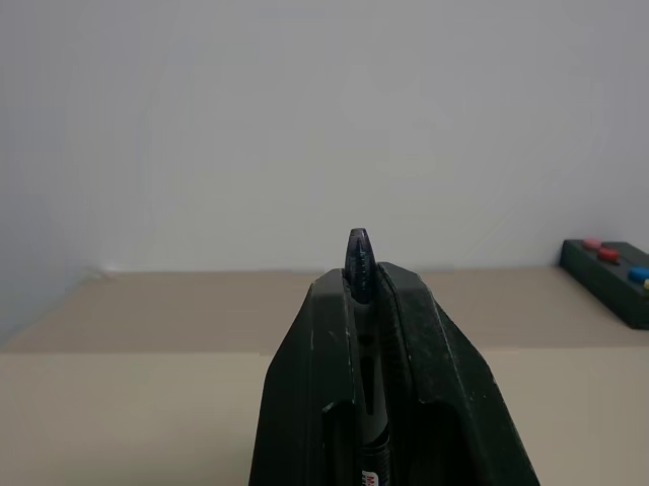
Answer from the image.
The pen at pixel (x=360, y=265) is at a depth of 3.5in.
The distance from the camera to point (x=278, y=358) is 2.6in.
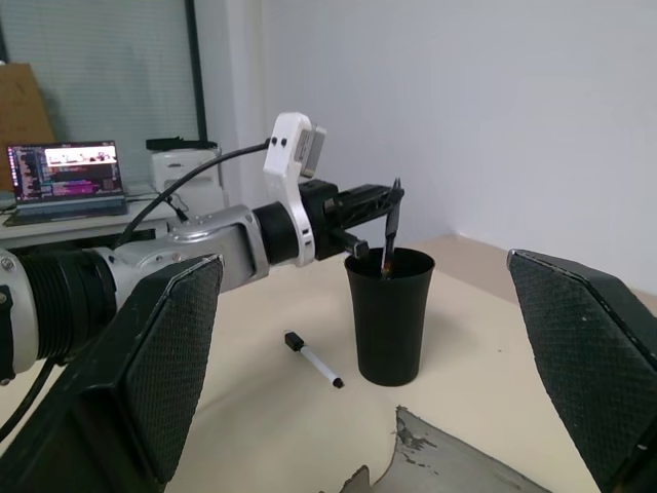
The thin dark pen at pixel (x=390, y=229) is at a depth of 15.0in.
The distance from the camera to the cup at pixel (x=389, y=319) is 14.0in.
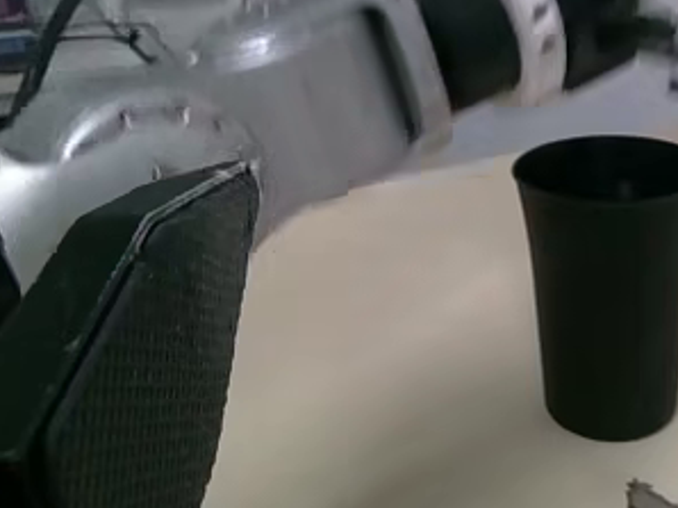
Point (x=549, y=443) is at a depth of 15.3in.
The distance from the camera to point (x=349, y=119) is 9.5in.
